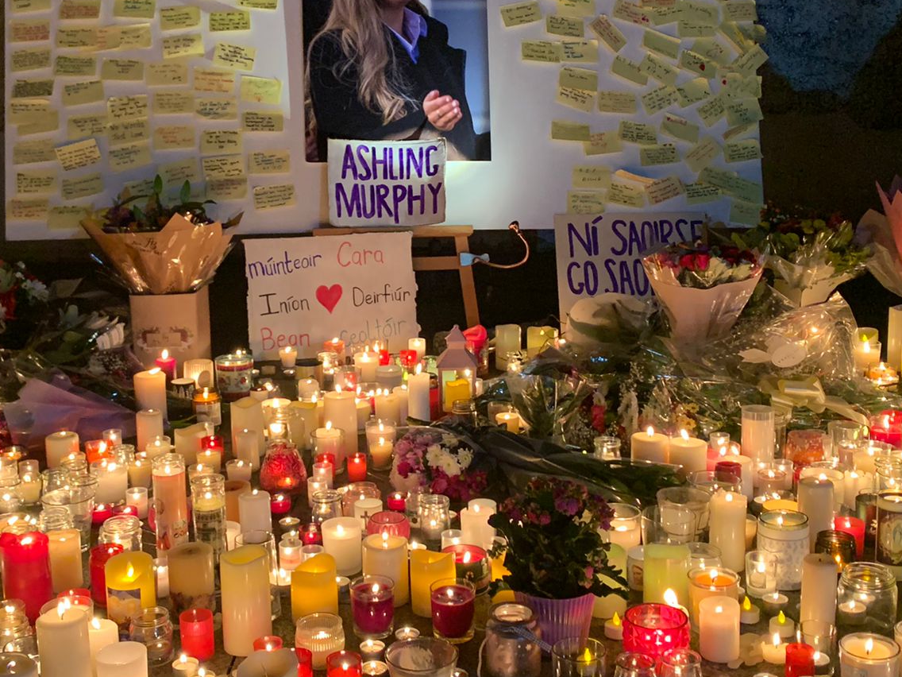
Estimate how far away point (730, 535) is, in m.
2.941
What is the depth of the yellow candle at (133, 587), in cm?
266.4
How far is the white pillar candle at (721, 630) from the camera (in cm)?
252.3
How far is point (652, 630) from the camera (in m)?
2.475
